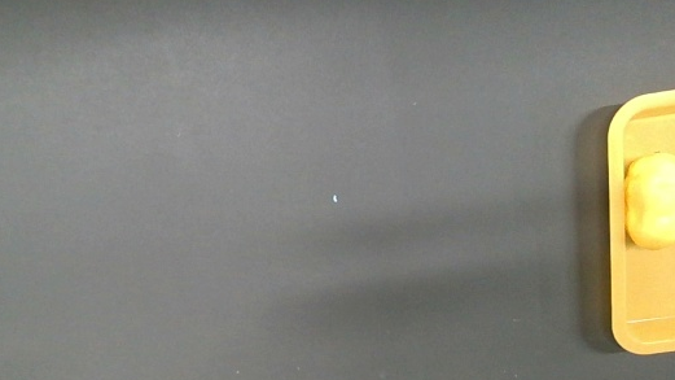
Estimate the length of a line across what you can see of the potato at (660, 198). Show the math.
Physical size ≈ 9.0 cm
Opposite edges: (660, 152), (660, 248)
Size in pixels = 248 − 152 = 96 px
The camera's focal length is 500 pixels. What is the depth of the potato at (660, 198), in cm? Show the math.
Depth = focal length × physical size ÷ size in pixels = 500 × 9.0 ÷ 96 = 46.9 cm
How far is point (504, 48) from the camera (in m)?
0.482
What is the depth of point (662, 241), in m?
0.466
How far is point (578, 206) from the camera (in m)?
0.511
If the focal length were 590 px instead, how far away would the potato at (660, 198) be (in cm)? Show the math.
Depth = focal length × physical size ÷ size in pixels = 590 × 9.0 ÷ 96 = 55.3 cm
